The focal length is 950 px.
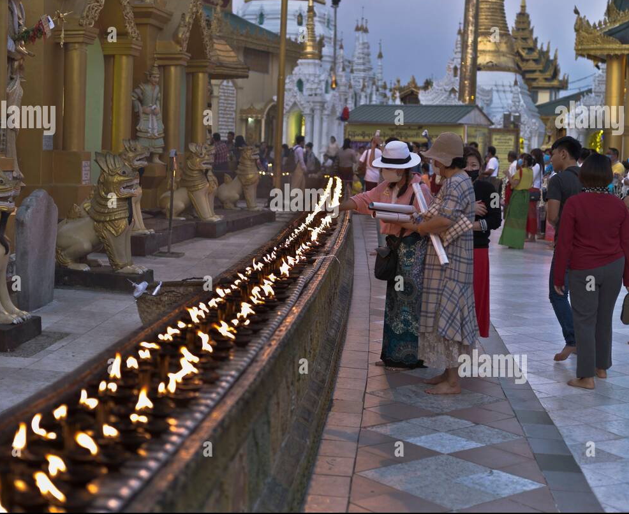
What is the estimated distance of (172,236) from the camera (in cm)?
1486

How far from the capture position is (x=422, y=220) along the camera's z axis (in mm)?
6992

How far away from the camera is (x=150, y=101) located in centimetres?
1674

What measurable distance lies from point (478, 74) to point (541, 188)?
32929 mm

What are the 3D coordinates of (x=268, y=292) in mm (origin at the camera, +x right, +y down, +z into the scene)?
(-298, 231, 6221)

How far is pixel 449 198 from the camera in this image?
6779 mm

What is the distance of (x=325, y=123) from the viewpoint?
43791 mm

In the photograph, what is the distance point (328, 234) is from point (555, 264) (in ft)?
12.3

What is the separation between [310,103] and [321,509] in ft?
129

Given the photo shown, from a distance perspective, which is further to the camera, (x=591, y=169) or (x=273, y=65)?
(x=273, y=65)

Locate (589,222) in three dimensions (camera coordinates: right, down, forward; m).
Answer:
(2.06, -0.26, 7.15)

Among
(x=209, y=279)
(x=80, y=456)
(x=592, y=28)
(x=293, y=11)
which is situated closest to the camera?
(x=80, y=456)

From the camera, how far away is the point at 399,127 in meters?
34.7

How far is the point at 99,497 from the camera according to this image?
2678 millimetres

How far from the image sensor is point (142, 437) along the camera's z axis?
3241mm

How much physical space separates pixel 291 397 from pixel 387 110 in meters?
31.7

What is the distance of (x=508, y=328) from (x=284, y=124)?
121 feet

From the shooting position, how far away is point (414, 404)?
657 cm

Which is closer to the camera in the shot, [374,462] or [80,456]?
[80,456]

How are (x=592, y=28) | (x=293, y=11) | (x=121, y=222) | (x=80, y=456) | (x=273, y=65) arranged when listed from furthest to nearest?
(x=293, y=11) → (x=273, y=65) → (x=592, y=28) → (x=121, y=222) → (x=80, y=456)

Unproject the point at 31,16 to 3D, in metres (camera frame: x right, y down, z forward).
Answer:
(-3.86, -3.28, 12.87)

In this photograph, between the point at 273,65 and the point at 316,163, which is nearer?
the point at 316,163

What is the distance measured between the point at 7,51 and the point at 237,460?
332 inches
